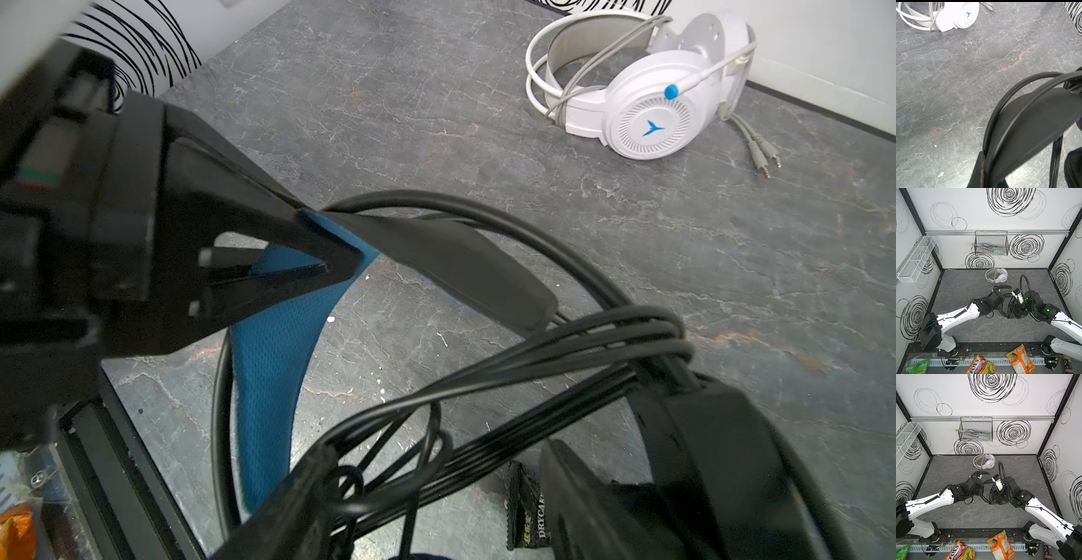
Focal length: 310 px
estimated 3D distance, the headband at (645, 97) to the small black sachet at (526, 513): 34.2 cm
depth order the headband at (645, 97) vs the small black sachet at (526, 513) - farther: the headband
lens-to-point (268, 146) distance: 41.8 cm
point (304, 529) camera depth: 7.3 cm
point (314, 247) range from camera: 12.7 cm
